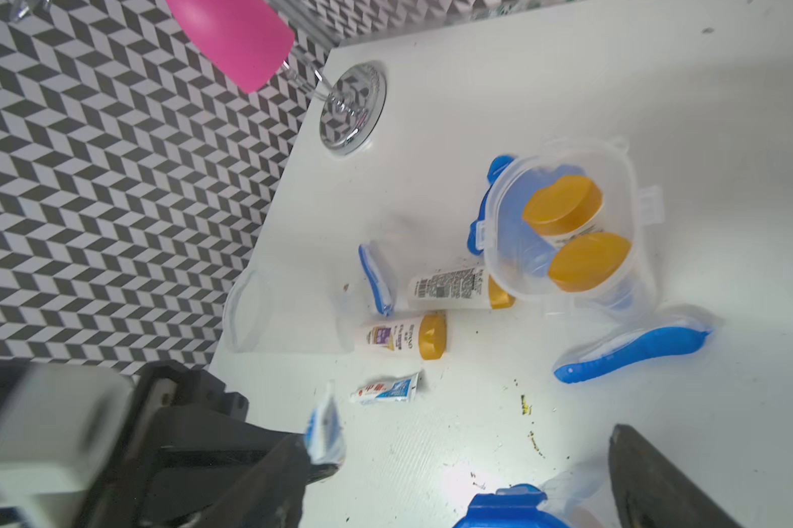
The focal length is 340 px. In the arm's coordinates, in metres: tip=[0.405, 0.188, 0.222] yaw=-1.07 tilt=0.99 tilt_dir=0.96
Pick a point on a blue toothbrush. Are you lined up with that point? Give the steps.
Blue toothbrush: pixel (630, 349)
Going straight down, the gripper lands at: (592, 424)
Error right in the picture: about 0.035 m
Error up in the picture: about 0.047 m
Picture right, in the arm's axes = (cos(yaw), sin(yaw)) = (cos(-1.07), sin(-1.07)) = (0.480, -0.877)
Picture up, in the arm's axes = (-sin(yaw), cos(yaw)) = (0.877, 0.480)
Move = error right * picture right + error up * picture up = 0.035 * (0.480, -0.877) + 0.047 * (0.877, 0.480) = (0.058, -0.008) m
New position = tip + move = (0.405, 0.188) + (0.058, -0.008) = (0.463, 0.180) m
Distance to move = sqrt(0.058^2 + (-0.008)^2) = 0.059 m
Lined up (within 0.02 m)? 0.059 >= 0.02, so no
